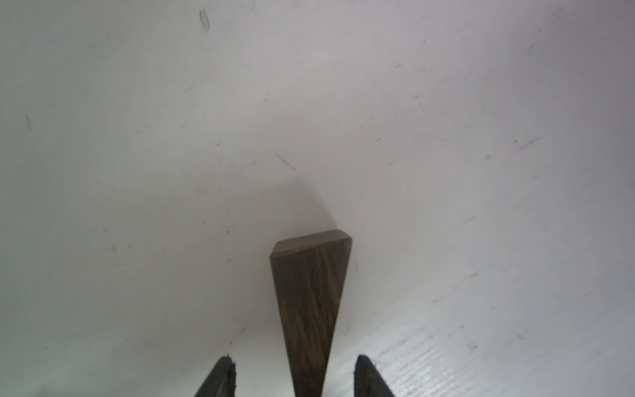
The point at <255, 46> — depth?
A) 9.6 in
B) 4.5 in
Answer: B
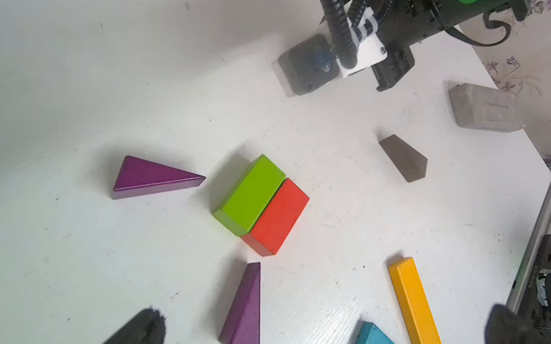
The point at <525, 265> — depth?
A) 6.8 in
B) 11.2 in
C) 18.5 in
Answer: C
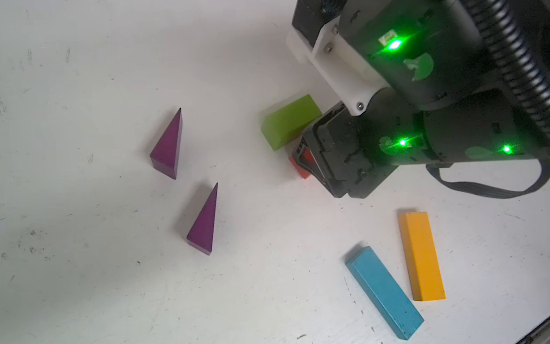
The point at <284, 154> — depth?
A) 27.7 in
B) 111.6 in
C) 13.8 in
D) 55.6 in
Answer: C
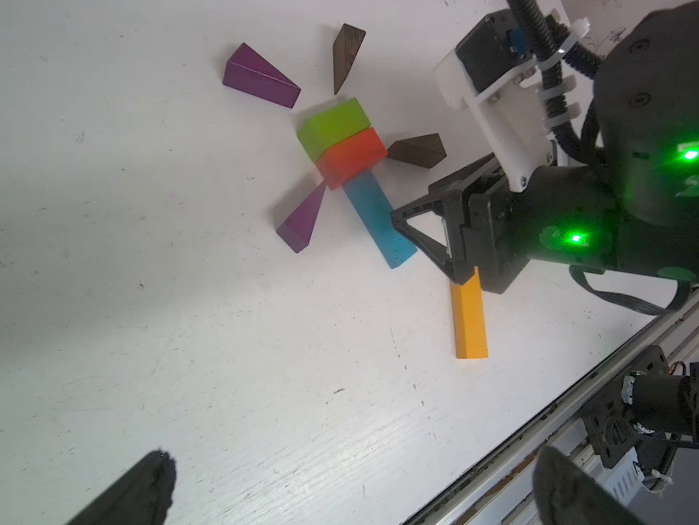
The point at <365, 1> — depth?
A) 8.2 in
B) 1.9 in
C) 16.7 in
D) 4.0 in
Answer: C
